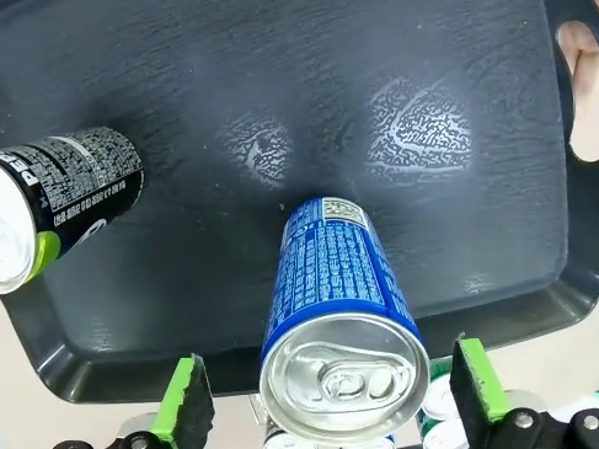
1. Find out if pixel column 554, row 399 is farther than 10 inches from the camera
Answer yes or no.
Yes
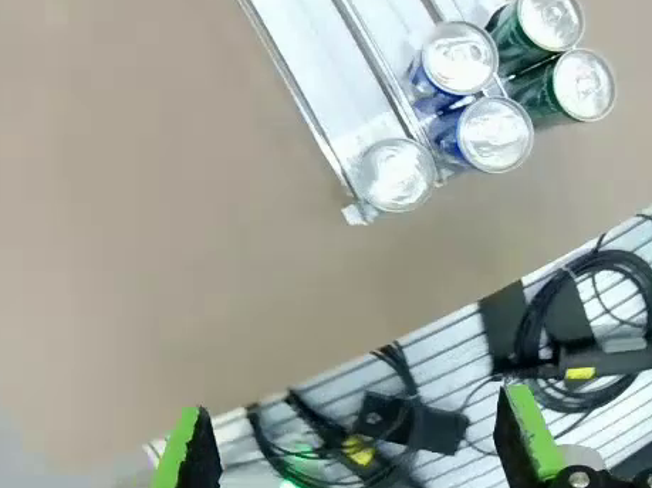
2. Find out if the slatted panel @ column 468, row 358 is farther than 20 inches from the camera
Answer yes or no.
Yes
